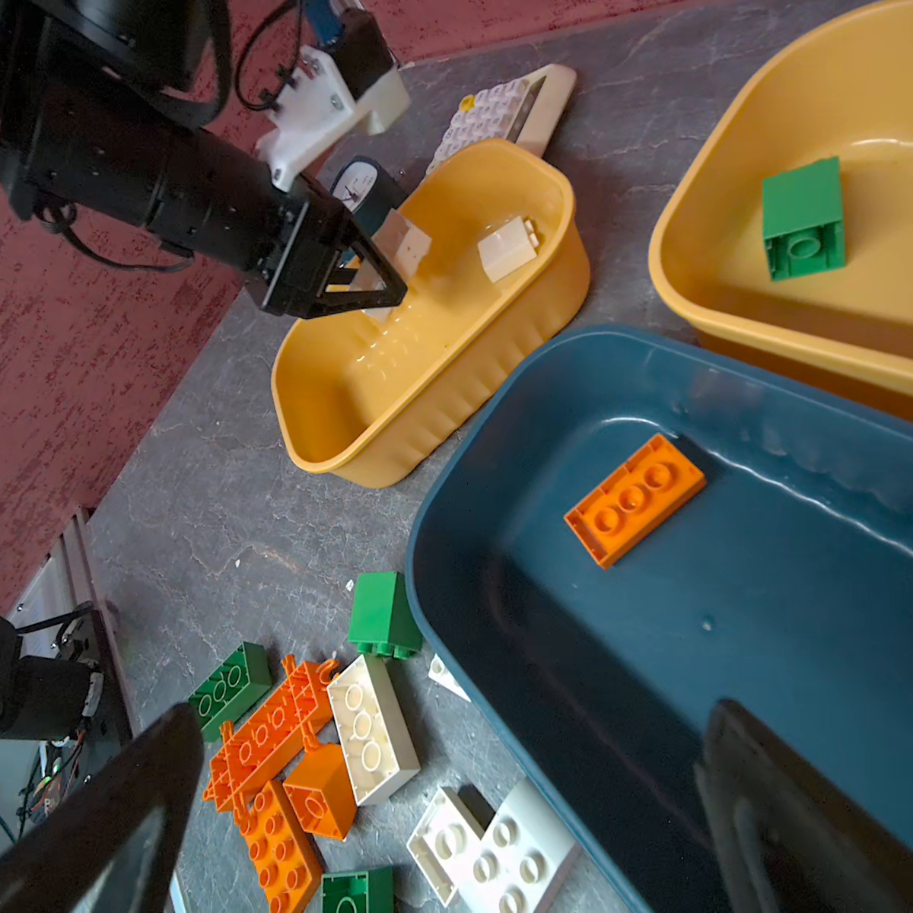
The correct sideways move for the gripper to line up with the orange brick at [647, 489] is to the right.
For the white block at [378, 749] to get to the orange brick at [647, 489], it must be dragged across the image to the right.
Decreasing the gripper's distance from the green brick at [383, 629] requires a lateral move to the left.
